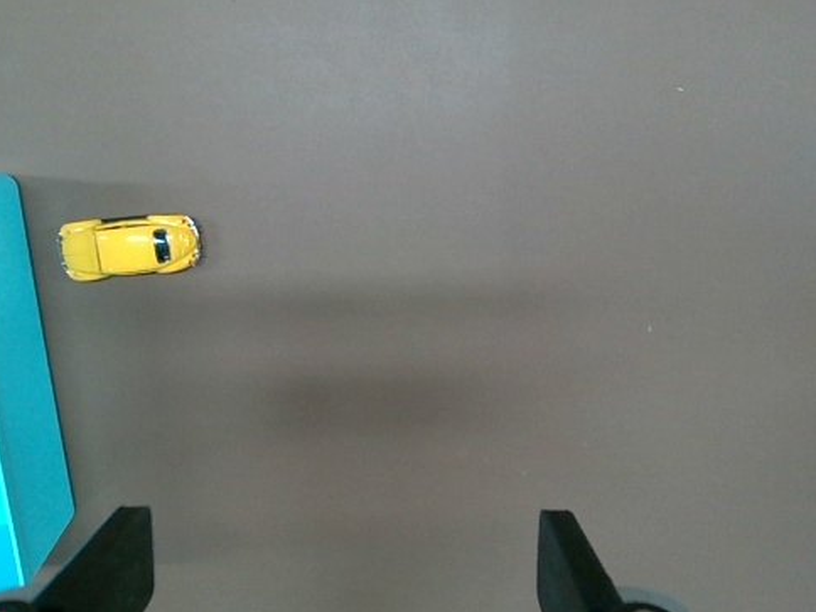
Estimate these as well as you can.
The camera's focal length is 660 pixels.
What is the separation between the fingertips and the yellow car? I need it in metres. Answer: 0.392
